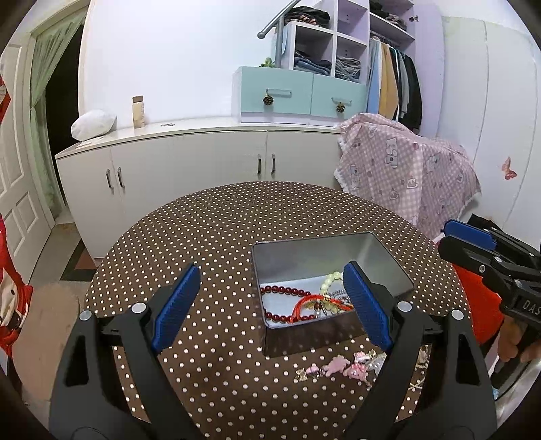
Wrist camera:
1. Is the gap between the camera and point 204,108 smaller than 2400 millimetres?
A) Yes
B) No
A
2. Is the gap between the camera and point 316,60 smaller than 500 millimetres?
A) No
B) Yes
A
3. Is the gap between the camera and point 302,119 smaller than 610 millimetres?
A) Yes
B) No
B
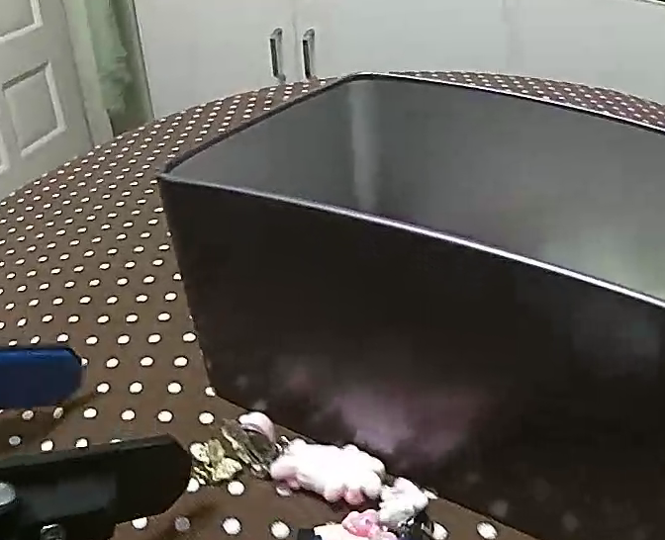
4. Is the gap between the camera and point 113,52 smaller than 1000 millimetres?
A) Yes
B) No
B
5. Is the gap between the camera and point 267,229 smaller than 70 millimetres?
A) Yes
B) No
B
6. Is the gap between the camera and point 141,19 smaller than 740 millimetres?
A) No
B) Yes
A
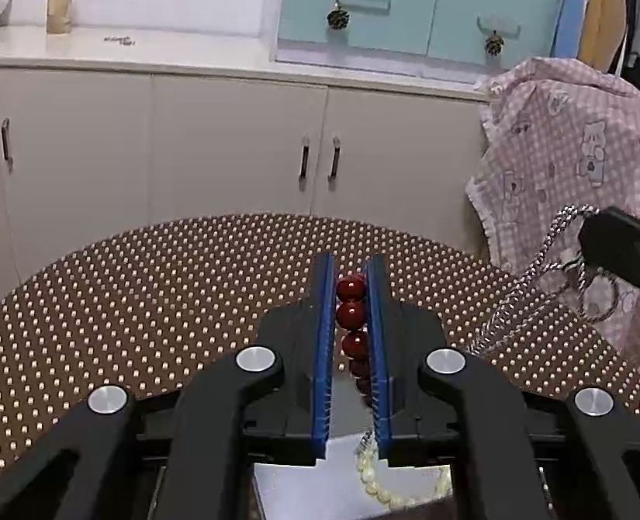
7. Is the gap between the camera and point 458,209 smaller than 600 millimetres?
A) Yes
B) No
B
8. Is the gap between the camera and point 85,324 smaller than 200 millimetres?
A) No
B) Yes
A
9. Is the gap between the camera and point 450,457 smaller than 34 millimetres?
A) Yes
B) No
B
